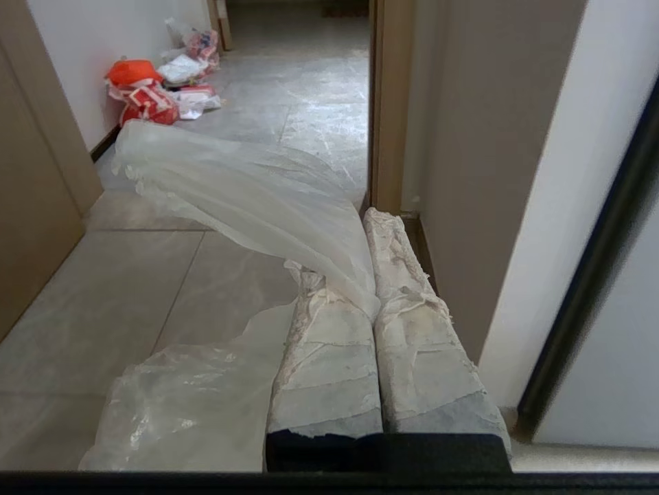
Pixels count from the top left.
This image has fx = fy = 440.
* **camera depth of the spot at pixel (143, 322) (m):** 1.136
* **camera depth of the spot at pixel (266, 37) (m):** 3.294
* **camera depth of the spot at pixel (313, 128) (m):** 2.017
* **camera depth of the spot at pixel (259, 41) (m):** 3.231
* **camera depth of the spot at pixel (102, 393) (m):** 0.971
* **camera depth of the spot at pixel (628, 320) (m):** 0.615
